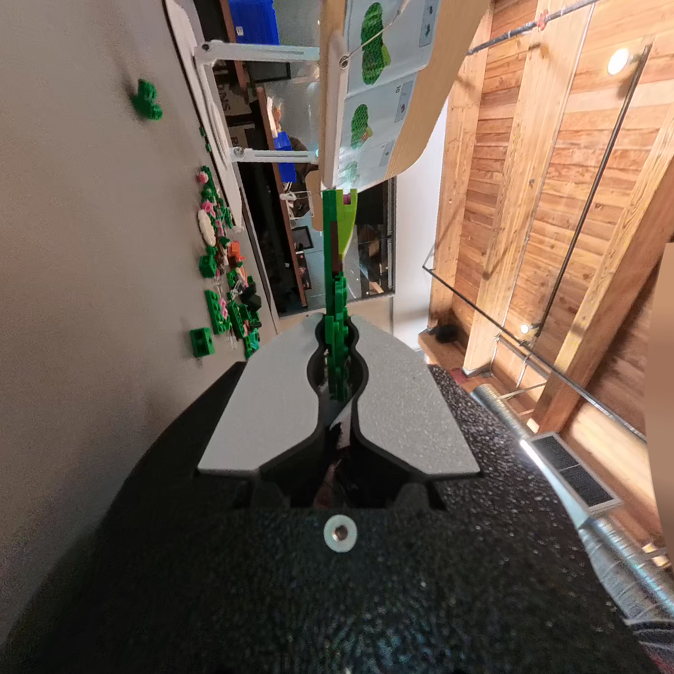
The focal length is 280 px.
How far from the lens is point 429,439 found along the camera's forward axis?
0.07m

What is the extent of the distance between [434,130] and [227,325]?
439.5 cm

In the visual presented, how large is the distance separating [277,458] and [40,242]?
3.30 inches

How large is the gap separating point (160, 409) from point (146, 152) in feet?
0.46

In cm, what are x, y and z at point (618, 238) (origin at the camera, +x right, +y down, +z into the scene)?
(199.1, -69.4, 200.1)

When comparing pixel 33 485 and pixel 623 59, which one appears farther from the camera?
pixel 623 59

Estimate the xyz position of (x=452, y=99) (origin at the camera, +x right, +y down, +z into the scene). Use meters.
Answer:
(1.366, -2.800, 3.339)

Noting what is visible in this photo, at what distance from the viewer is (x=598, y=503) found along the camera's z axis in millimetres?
2217

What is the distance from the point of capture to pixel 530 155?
269.3cm

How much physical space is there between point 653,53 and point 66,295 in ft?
11.19

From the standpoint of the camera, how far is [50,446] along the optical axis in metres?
0.07

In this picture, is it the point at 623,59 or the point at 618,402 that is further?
the point at 618,402

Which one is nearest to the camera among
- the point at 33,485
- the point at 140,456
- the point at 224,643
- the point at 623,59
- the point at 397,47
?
the point at 224,643

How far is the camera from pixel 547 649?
0.125 feet

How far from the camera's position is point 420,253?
4.46m

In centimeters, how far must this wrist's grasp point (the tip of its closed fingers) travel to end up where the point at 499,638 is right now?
11.9

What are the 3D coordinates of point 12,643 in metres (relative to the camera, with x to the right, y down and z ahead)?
(-0.058, 0.055, 0.050)

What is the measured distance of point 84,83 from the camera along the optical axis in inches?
4.33

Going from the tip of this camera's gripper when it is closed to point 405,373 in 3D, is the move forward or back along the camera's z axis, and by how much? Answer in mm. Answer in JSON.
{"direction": "back", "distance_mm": 53}

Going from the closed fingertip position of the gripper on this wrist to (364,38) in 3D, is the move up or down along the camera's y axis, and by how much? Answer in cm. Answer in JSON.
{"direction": "up", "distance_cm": 31.9}

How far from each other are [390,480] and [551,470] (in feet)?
10.52

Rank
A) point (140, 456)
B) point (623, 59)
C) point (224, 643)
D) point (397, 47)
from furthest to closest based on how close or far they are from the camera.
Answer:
point (623, 59) > point (397, 47) > point (140, 456) > point (224, 643)

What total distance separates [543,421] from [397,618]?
12.631ft

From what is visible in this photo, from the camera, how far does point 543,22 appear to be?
6.587 ft

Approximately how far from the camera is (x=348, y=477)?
17.6cm

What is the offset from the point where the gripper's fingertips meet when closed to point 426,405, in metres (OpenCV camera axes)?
(0.025, 0.029, -0.064)
